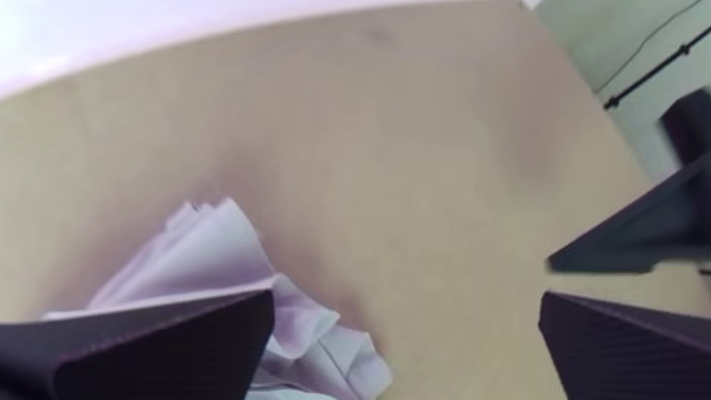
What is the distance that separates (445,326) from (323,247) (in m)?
0.112

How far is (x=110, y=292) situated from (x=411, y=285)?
0.216 m

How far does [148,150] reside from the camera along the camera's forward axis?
303 mm

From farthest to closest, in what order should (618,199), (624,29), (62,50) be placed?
(624,29) → (618,199) → (62,50)

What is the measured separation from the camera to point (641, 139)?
4.356 ft

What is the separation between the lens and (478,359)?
0.339 metres

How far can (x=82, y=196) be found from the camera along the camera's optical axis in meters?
0.269

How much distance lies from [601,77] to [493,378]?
143.5cm

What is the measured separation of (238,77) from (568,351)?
0.332 meters

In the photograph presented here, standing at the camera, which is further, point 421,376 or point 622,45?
point 622,45

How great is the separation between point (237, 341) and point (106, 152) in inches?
10.11

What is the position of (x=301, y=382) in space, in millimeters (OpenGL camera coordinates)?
(-35, -113, -267)

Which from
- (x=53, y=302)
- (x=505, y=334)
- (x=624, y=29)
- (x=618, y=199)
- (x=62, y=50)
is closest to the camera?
(x=53, y=302)

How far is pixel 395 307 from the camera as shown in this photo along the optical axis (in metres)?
0.332

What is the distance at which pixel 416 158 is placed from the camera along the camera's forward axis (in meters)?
0.399

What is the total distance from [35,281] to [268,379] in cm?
16.1

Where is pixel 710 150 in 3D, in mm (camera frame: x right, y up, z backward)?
(194, 26, -196)

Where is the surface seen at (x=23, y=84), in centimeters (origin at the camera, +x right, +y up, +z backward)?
(-25.5, 8.3, -27.1)

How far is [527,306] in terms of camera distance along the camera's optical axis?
382 mm

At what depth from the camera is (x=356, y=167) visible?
36.9cm

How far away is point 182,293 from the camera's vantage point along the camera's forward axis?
25.1cm

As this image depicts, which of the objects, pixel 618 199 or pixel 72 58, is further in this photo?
pixel 618 199

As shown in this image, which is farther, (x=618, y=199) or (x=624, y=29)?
(x=624, y=29)
